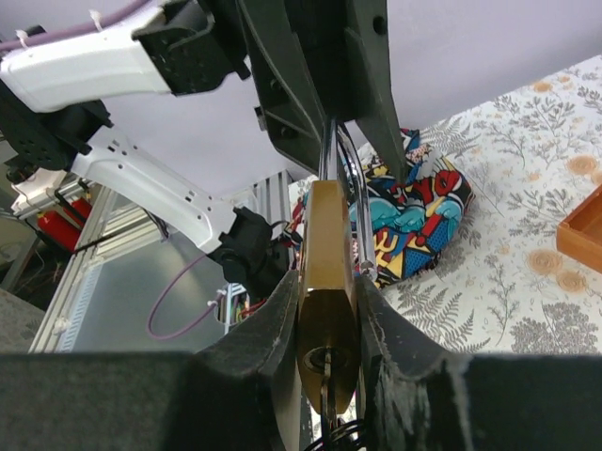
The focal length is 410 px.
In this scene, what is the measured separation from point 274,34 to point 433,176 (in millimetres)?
405

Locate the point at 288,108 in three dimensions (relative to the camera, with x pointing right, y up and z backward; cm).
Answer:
(-0.7, 6.6, -23.2)

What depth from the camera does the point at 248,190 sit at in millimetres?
896

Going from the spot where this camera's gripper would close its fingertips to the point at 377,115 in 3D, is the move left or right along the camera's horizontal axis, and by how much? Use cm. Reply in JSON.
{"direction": "right", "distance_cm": 2.9}

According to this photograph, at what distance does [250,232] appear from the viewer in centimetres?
57.2

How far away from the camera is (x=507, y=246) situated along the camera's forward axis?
0.525 meters

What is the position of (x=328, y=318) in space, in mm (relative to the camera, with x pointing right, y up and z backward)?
(7, -23, -102)

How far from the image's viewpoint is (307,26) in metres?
0.218

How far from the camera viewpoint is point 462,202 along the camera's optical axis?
1.739 feet

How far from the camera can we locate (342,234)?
11.9cm

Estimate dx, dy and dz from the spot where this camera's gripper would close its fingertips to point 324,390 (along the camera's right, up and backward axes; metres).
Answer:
(-0.005, -0.024, 0.041)

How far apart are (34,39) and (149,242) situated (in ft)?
1.898

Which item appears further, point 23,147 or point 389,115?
point 23,147

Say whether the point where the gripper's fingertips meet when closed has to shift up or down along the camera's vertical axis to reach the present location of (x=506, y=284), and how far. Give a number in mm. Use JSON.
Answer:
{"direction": "down", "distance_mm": 54}

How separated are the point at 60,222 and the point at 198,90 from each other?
2756mm

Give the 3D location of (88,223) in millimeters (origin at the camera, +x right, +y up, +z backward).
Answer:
(-568, 6, -1136)

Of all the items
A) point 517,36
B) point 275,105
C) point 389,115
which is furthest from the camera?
point 517,36

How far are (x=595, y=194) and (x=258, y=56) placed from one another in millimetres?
459

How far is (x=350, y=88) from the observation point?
9.36 inches

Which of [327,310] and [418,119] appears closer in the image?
[327,310]

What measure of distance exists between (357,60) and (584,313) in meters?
0.404

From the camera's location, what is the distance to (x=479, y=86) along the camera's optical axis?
0.781 meters

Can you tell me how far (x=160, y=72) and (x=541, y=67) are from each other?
74.4 centimetres

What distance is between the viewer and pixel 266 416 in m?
0.071

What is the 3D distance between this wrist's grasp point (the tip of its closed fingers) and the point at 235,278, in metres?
0.462

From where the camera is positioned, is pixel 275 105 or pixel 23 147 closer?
pixel 275 105

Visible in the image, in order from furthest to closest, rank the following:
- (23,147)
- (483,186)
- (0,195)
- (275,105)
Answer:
1. (0,195)
2. (483,186)
3. (23,147)
4. (275,105)
